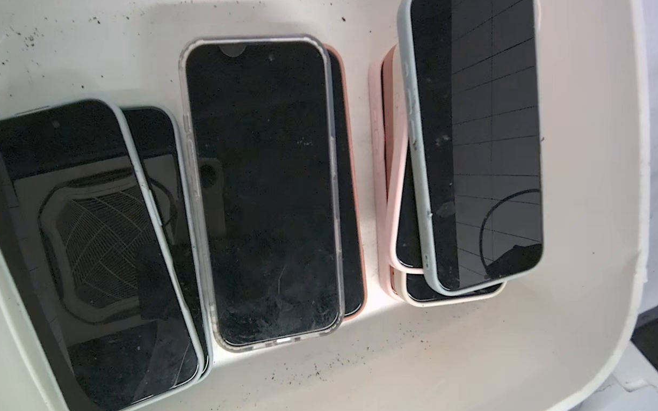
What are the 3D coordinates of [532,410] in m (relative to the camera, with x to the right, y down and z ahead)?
(0.117, 0.114, 0.224)

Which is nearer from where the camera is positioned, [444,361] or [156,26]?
[156,26]

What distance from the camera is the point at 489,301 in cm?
27.3

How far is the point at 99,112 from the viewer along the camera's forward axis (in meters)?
0.162

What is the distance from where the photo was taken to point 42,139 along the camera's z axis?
0.153m

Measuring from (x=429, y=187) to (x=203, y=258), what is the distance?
4.92 inches

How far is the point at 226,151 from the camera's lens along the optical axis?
0.179 meters

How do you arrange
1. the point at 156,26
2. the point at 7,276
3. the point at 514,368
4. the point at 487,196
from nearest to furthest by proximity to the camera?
the point at 7,276 → the point at 156,26 → the point at 487,196 → the point at 514,368

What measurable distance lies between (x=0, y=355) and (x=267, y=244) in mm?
139

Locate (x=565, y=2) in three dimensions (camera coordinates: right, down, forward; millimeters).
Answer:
(129, -105, 238)

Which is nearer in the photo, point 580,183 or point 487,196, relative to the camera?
point 487,196

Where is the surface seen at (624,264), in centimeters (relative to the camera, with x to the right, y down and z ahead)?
(16.8, 3.4, 23.6)

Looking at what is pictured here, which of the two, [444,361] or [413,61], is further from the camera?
[444,361]

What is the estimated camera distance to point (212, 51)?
172 mm

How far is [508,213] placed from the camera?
0.222 metres

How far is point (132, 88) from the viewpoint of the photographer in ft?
0.612

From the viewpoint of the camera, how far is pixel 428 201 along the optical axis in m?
0.201

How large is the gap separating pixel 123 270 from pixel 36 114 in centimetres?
7.9

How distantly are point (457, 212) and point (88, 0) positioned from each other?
8.58 inches

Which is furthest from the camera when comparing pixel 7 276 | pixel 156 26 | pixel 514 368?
pixel 514 368

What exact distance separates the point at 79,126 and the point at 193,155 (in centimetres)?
5.4

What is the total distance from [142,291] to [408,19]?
18.3 centimetres

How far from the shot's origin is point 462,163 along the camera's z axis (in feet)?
0.687
